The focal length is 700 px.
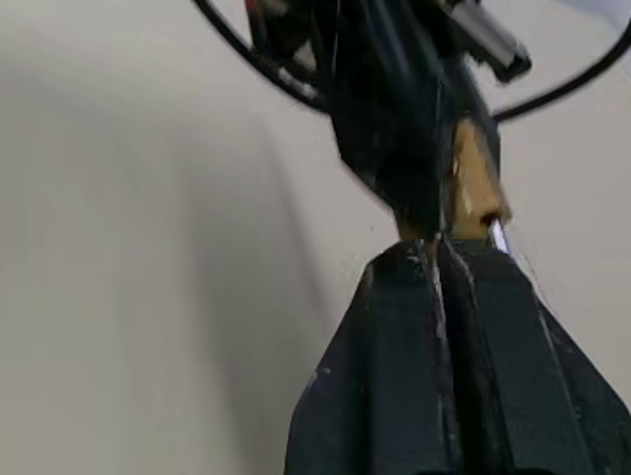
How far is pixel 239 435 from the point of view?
26.9 centimetres

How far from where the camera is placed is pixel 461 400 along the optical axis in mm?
68

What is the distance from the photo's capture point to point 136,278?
29.7cm

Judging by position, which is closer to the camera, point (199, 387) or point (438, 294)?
point (438, 294)

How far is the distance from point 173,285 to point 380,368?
245mm

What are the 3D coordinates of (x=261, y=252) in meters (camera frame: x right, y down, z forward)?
(-0.026, 0.007, 0.338)

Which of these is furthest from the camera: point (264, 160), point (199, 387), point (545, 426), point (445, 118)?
point (264, 160)

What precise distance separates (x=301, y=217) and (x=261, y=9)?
0.197 m

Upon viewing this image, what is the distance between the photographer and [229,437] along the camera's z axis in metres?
0.268

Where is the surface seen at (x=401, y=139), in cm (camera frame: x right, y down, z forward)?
(1.8, -2.0, 14.0)

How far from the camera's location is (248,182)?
36.5 cm

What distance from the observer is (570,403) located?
0.064 metres

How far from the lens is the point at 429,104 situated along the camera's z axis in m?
0.139

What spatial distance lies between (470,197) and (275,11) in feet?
0.254

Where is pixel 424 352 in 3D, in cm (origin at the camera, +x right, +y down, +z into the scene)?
(1.1, 1.1, 6.8)

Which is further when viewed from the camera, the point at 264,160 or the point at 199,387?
the point at 264,160

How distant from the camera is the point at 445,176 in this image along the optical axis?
13.2 centimetres

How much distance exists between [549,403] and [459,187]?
0.069 meters

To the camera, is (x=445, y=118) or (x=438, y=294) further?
(x=445, y=118)

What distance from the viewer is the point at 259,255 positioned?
1.105 ft

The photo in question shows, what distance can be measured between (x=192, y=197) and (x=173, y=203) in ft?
0.037

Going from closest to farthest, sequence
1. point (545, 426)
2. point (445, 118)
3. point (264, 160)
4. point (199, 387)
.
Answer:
point (545, 426) < point (445, 118) < point (199, 387) < point (264, 160)
